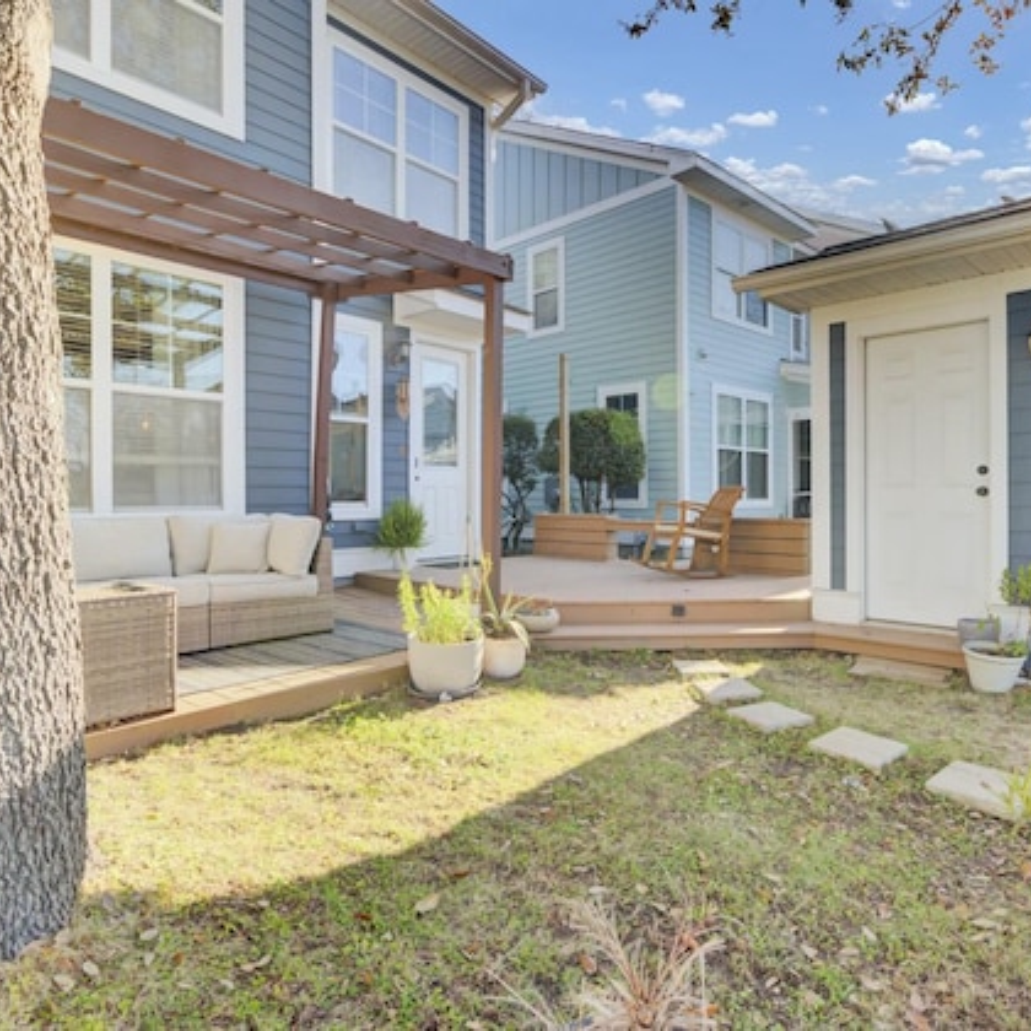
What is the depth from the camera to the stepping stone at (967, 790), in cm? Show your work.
Edge pixels: (926, 781), (1020, 811)
Actual size across the view ~ 40.1 cm
Size in pixels = sqrt((1020 - 926)**2 + (811 - 781)**2) = 99 px
Focal length ~ 760 px
Distance = focal length * actual size / size in pixels = 760 * 40.1 / 99 = 307.8 cm
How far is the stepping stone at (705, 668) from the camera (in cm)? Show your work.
Edge pixels: (674, 668), (730, 668)
Actual size across the view ~ 36.8 cm
Size in pixels = 730 - 674 = 56 px
Distance = focal length * actual size / size in pixels = 760 * 36.8 / 56 = 499.4 cm
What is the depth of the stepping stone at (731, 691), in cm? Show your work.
Edge pixels: (702, 697), (761, 690)
Actual size across the view ~ 34.6 cm
Size in pixels = sqrt((761 - 702)**2 + (697 - 690)**2) = 59 px
Distance = focal length * actual size / size in pixels = 760 * 34.6 / 59 = 445.7 cm
